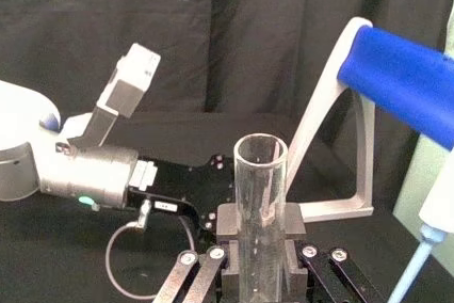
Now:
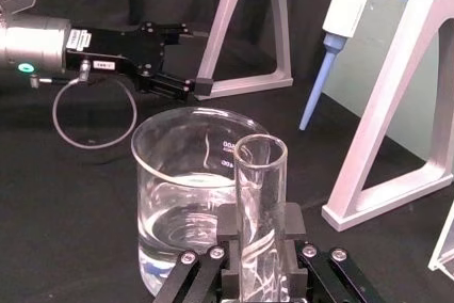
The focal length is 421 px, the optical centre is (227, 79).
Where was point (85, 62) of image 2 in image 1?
[146, 202]
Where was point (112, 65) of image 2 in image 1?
[174, 207]
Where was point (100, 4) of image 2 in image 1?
[178, 90]
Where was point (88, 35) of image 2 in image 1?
[154, 169]
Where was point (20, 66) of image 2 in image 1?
[81, 198]
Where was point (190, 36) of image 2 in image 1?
hidden
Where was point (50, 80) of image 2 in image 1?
[110, 207]
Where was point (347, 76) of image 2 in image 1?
hidden
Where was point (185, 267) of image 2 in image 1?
on the gripper
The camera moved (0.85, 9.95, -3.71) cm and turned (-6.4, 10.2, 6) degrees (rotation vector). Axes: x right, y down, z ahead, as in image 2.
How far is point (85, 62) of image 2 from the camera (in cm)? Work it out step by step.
In image 1: (146, 202)
Lens distortion: small
With the camera's turn undone = (146, 202) rotated by (6.4, -10.2, -6) degrees = (80, 169)
Shift in y = 169 - 62 = 107 px
Pixels from centre = 169 - 79 = 90 px
Depth = (focal length × move down - pixels from centre × move ahead) / shift = (421 × 9.95 - 90 × (-3.71)) / 107 = (4188.95 - (-333.9)) / 107 = 4522.85 / 107 = 42.3 cm
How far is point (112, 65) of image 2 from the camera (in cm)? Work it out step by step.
In image 1: (174, 207)
Lens distortion: small
With the camera's turn undone = (174, 207) rotated by (6.4, -10.2, -6) degrees = (110, 169)
Shift in y = 169 - 65 = 104 px
Pixels from centre = 169 - 79 = 90 px
Depth = (focal length × move down - pixels from centre × move ahead) / shift = (421 × 9.95 - 90 × (-3.71)) / 104 = (4188.95 - (-333.9)) / 104 = 4522.85 / 104 = 43.5 cm
